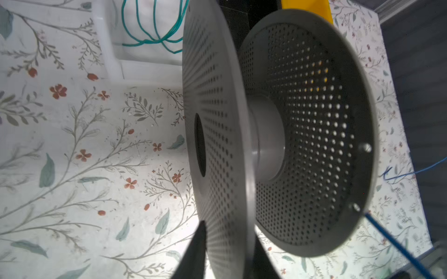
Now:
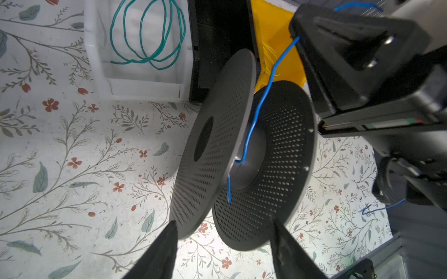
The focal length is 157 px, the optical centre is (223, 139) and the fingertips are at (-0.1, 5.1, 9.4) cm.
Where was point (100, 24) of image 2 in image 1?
[111, 2]
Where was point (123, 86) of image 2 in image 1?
[135, 70]
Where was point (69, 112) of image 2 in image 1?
[77, 99]
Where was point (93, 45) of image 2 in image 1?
[102, 18]
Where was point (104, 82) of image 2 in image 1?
[114, 64]
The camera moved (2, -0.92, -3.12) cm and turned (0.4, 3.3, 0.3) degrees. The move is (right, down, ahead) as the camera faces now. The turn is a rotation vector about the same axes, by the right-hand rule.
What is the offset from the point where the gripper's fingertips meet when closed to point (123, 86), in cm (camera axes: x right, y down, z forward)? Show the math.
Match in image 1: (135, 70)
Lens distortion: small
Corrected for the turn = (135, 70) rotated by (-0.4, -3.3, -0.3) degrees = (123, 69)
Disparity in y = 69 - 86 = -17 px
Pixels from centre = 69 - 139 = -70 px
Depth = (focal length × move down - pixels from centre × move ahead) / disparity = (157 × (-0.92) - (-70) × (-3.12)) / (-17) = (-144.44 - 218.4) / (-17) = -362.84 / (-17) = 21.3 cm
Right of the camera ≈ -13.7 cm
Down from the camera ≈ -6.8 cm
From the fingertips = (right, down, depth) - fingertips = (-13.7, -6.8, 21.3) - (-0.1, 5.1, 9.4) = (-13.6, -11.9, 11.9) cm
Between the fingers? no
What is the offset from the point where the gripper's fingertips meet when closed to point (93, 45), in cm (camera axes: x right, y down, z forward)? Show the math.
Match in image 1: (102, 18)
Lens distortion: small
Corrected for the turn = (102, 18) rotated by (-0.4, -3.3, -0.3) degrees = (87, 15)
Disparity in y = 15 - 45 = -30 px
Pixels from centre = 15 - 139 = -124 px
Depth = (focal length × move down - pixels from centre × move ahead) / disparity = (157 × (-0.92) - (-124) × (-3.12)) / (-30) = (-144.44 - 386.88) / (-30) = -531.32 / (-30) = 17.7 cm
Right of the camera ≈ -14.7 cm
Down from the camera ≈ -9.9 cm
From the fingertips = (right, down, depth) - fingertips = (-14.7, -9.9, 17.7) - (-0.1, 5.1, 9.4) = (-14.6, -15.0, 8.3) cm
Between the fingers? no
